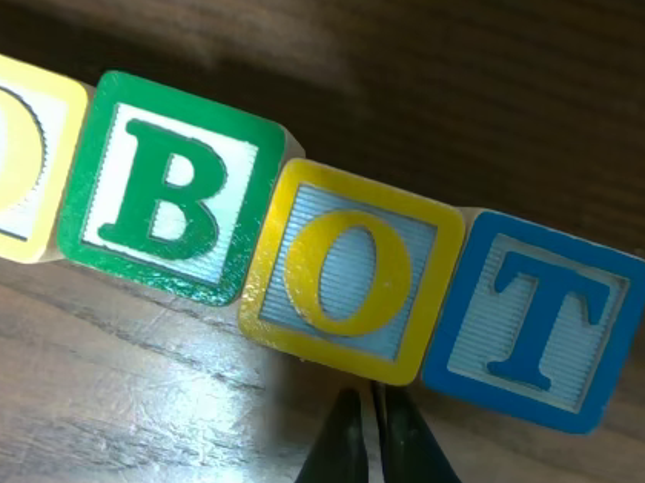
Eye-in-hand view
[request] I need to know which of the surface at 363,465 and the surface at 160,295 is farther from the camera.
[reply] the surface at 160,295
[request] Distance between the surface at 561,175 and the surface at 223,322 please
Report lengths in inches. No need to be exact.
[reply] approx. 3 in
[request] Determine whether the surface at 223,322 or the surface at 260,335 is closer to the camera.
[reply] the surface at 260,335
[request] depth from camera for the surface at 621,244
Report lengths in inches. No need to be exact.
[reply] approx. 4 in
